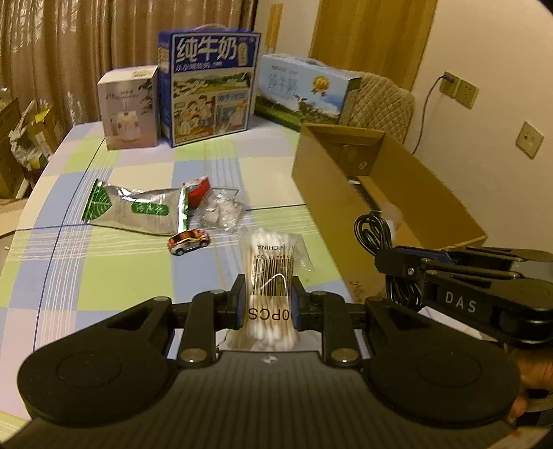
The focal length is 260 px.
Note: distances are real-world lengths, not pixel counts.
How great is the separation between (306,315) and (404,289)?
116mm

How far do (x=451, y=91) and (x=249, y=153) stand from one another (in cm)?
79.3

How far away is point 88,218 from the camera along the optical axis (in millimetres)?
372

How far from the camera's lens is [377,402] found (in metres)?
0.042

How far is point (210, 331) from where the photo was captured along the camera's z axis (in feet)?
0.237

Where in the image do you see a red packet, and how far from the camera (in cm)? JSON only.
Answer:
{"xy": [197, 186], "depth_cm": 42.4}

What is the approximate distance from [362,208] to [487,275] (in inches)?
8.40

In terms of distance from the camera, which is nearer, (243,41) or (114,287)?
(114,287)

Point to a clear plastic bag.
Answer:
[223, 210]

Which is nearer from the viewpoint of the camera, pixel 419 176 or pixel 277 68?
pixel 419 176

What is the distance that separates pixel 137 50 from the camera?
111.7cm

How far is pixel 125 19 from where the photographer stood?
94.0 centimetres

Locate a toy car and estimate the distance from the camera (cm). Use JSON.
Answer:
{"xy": [188, 240], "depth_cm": 36.9}

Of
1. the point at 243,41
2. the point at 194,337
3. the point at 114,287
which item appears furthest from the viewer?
the point at 243,41

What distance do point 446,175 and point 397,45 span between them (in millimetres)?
530

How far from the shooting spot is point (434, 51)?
70.4 cm

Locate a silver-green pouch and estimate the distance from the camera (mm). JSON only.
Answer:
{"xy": [138, 209], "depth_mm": 374}

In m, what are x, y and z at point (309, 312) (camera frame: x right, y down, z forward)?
(0.016, 0.037, 0.097)

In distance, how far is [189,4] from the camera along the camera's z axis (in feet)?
3.335

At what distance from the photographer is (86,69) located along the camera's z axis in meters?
1.058

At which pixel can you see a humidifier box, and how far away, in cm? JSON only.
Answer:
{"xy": [129, 107], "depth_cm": 47.7}

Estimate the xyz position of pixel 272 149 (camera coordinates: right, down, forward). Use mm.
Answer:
(7, -174, 631)
